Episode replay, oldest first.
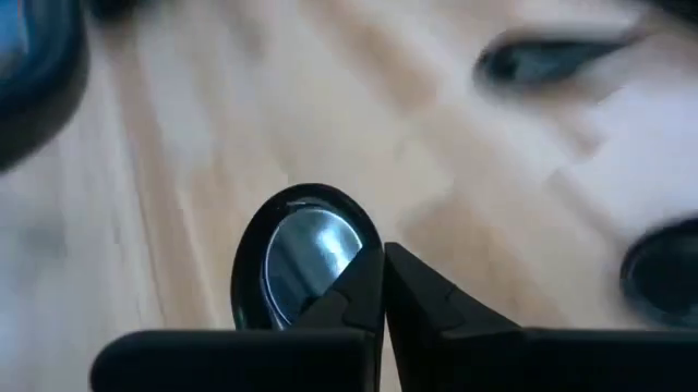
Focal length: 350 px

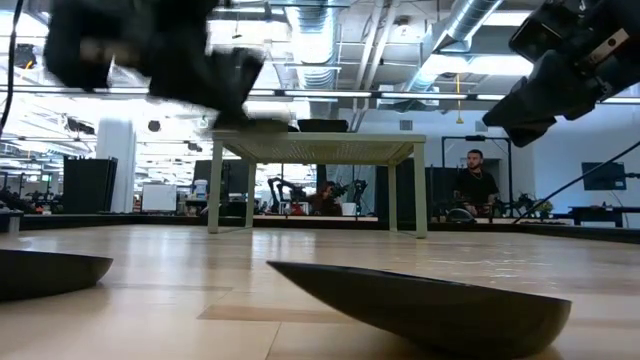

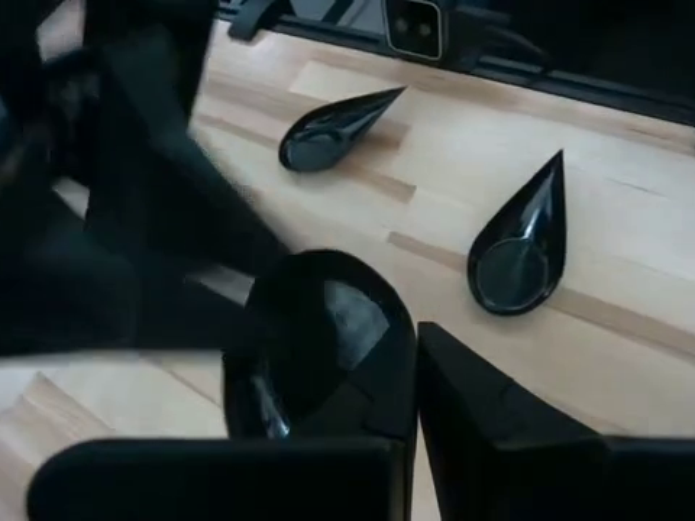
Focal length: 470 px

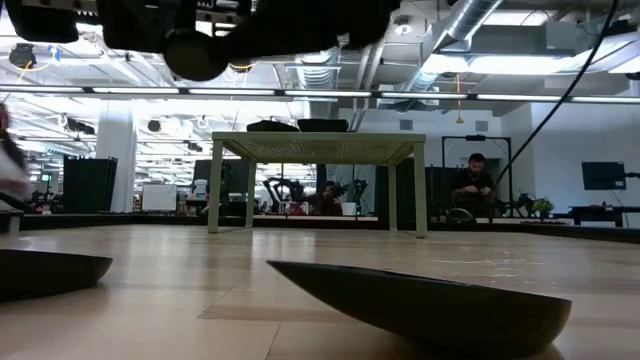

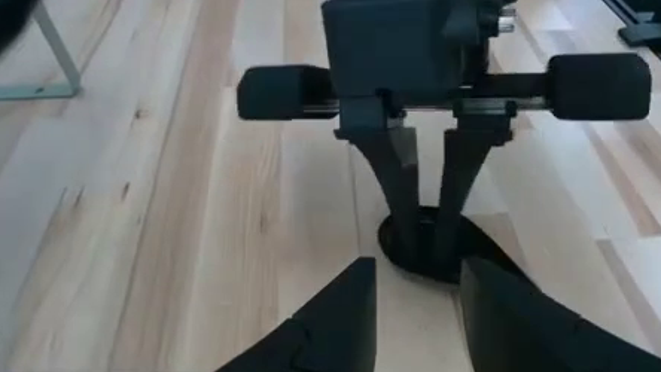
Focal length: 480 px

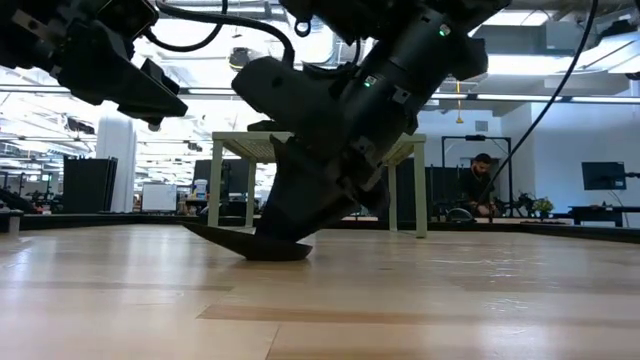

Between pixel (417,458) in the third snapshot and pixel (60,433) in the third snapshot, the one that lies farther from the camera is pixel (60,433) in the third snapshot.
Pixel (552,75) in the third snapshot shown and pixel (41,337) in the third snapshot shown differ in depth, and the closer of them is pixel (41,337) in the third snapshot shown.
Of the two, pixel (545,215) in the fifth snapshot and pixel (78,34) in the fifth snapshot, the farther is pixel (78,34) in the fifth snapshot.
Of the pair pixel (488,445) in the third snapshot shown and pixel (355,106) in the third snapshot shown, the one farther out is pixel (355,106) in the third snapshot shown.
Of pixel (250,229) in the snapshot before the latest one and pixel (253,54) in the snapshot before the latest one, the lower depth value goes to pixel (250,229) in the snapshot before the latest one.
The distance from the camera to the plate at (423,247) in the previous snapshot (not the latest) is 0.246 m.
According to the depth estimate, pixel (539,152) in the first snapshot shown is 0.220 m from the camera.
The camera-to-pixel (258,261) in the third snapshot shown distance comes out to 0.131 m.
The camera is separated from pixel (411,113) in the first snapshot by 0.259 m.
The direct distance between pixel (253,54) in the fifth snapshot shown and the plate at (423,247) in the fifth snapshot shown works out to 0.246 m.
